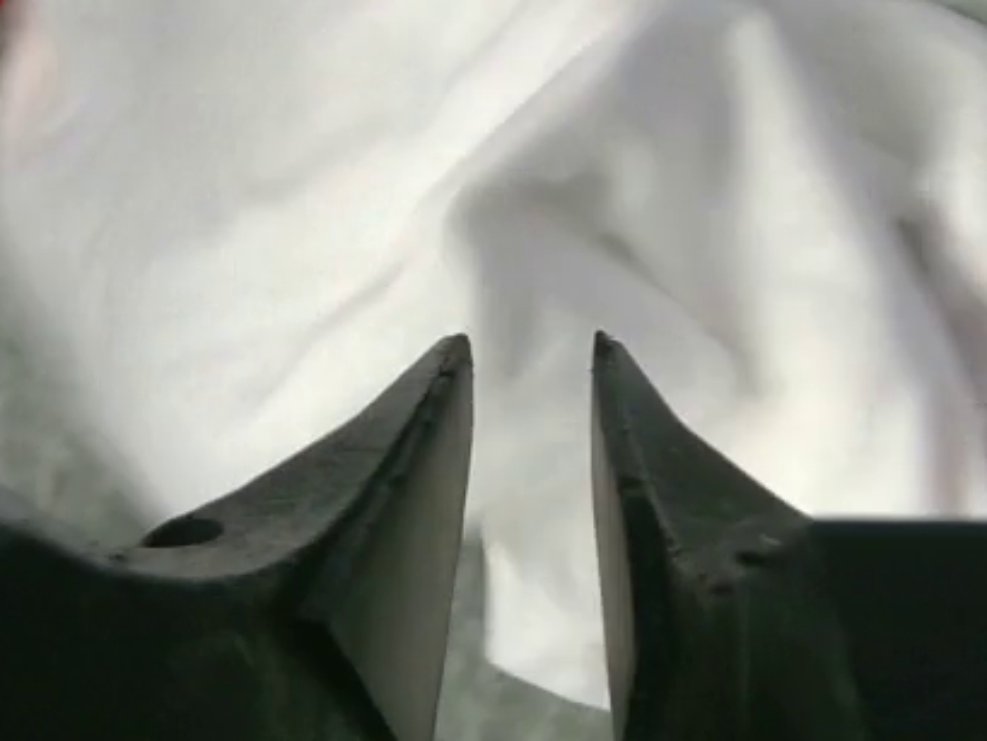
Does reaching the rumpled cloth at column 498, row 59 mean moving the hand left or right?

Left

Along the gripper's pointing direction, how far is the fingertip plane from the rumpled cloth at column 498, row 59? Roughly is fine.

Approximately 5 inches

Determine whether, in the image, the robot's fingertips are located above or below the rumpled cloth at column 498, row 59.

Below

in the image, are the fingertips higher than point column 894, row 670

Yes

